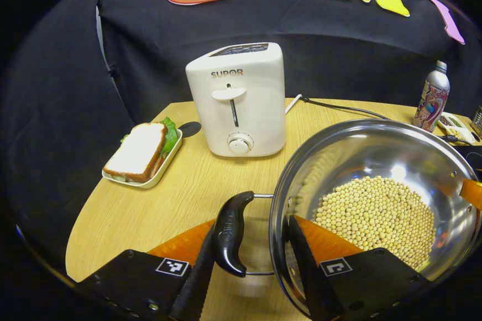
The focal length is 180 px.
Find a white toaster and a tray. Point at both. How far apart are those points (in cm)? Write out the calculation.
White toaster: pixel (239, 101), depth ~ 18.5 cm
Tray: pixel (159, 175), depth ~ 22.2 cm
Gap across the image ~ 15.9 cm
Depth gap = 22.2 - 18.5 = 3.7 cm
Straight-line distance = sqrt(gap across the image**2 + depth gap**2) = sqrt(15.9**2 + 3.7**2) = 16.3 cm
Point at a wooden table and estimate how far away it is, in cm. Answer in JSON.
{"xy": [156, 209], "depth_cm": 18.8}
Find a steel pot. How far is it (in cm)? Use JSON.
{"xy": [377, 148], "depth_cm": 18.5}
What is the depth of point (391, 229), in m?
0.128
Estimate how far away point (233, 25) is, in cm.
35.9
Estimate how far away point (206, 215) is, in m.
0.183
